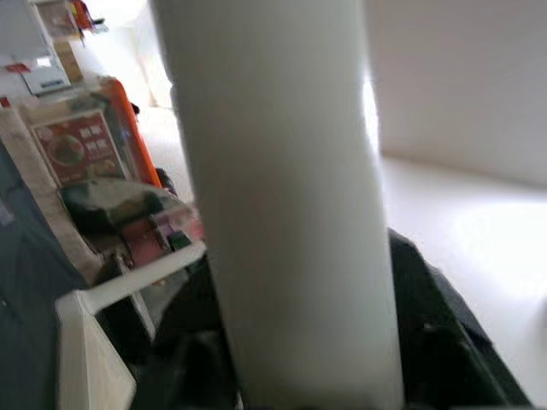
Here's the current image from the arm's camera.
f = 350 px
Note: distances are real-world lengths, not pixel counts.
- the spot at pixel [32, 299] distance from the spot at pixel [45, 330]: 4.3 cm
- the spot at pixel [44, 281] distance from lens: 52.6 cm
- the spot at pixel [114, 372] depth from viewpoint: 60.1 cm
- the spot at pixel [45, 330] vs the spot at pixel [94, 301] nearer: the spot at pixel [45, 330]
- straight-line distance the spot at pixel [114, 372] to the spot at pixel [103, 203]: 57.6 cm
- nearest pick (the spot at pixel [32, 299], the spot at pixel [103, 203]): the spot at pixel [32, 299]
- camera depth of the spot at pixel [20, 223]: 52.9 cm
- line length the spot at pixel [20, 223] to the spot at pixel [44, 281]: 9.6 cm
